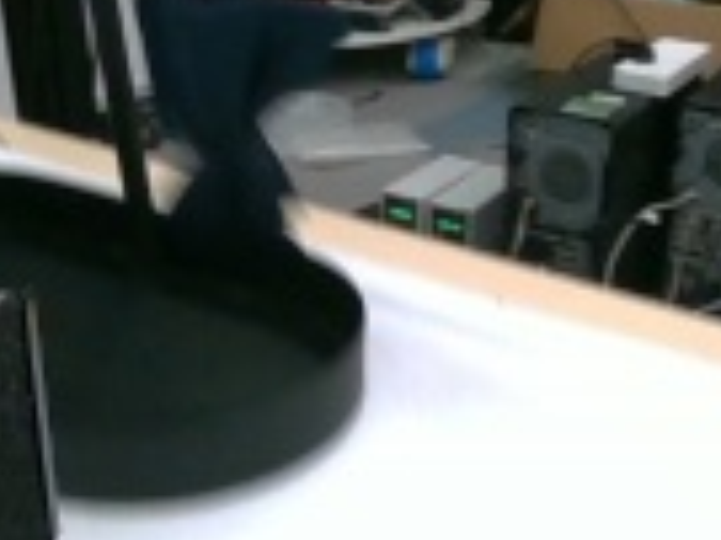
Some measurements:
### From this vantage point, how far off is the spot at pixel [371, 120] (centimeters)? Answer in a sentence.
It's about 277.2cm away.

### how much further is the spot at pixel [24, 152] than the spot at pixel [34, 286] from the cam
Answer in centimeters. Tell me briefly.
Around 21.5cm deeper.

### What depth does the camera see the spot at pixel [114, 302] at (centimeters)? Answer in a sentence.
The depth is 51.2cm.

### Is the spot at pixel [114, 237] further back in the scene than the spot at pixel [622, 130]? Answer yes or no.
no

### Report the depth value at the spot at pixel [611, 355]. Answer in centimeters. Tell me briefly.
Depth: 46.4cm.

